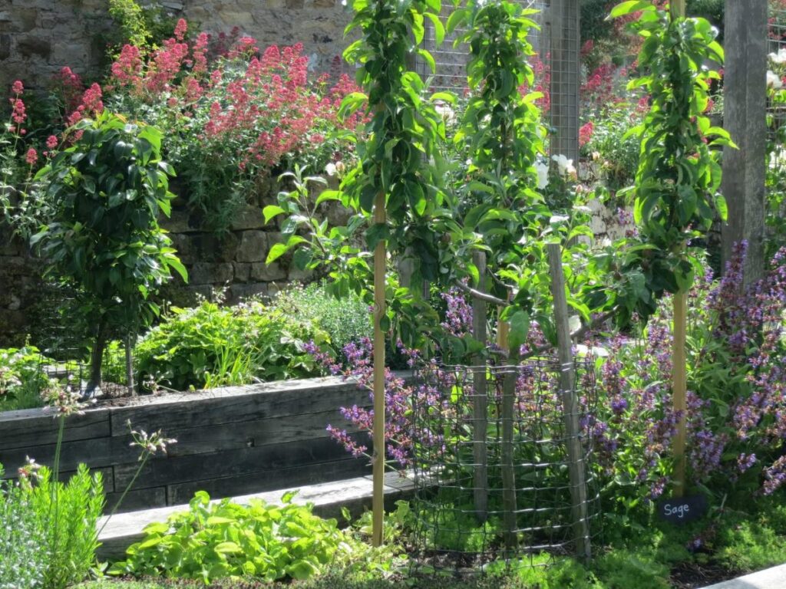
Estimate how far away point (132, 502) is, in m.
4.383
